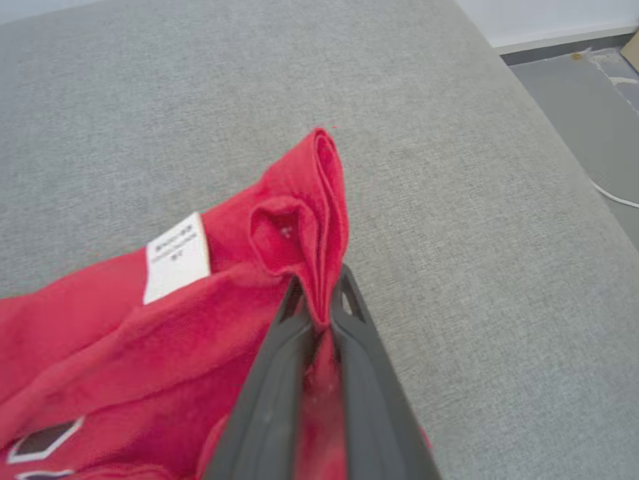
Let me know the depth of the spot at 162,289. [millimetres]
146 millimetres
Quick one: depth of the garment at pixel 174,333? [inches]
5.4 inches
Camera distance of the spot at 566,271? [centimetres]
19.3 centimetres
